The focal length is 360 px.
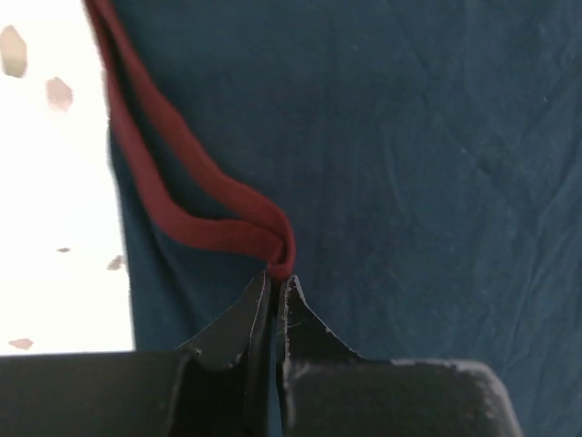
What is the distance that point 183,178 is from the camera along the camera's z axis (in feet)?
0.565

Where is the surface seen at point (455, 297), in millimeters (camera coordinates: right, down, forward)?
(112, 54, 240)

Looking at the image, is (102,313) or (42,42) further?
(102,313)

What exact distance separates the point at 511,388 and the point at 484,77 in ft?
0.787

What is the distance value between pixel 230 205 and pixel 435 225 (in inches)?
5.07

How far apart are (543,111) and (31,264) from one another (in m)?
0.302

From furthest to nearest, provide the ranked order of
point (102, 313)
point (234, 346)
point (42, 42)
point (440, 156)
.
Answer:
point (440, 156) > point (102, 313) > point (42, 42) > point (234, 346)

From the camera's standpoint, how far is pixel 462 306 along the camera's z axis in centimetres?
24.4

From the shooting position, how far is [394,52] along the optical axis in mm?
189

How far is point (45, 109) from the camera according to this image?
0.154 m

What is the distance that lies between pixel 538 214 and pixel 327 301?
0.163 metres

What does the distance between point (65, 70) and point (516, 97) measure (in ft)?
0.801

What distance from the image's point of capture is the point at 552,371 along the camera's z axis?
0.949 feet

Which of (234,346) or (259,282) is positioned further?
(259,282)

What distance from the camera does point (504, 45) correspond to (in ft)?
0.673

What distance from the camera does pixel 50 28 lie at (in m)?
0.148

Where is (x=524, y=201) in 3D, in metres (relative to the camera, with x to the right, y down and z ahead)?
(0.159, -0.011, 0.237)

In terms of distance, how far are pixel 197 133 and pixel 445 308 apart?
194 mm

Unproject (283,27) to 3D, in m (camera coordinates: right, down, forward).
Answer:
(-0.004, -0.092, 0.172)

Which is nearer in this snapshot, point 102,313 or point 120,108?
point 120,108

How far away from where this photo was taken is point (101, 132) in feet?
0.530

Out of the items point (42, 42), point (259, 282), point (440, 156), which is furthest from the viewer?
point (440, 156)

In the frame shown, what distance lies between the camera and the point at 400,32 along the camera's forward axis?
0.187 metres
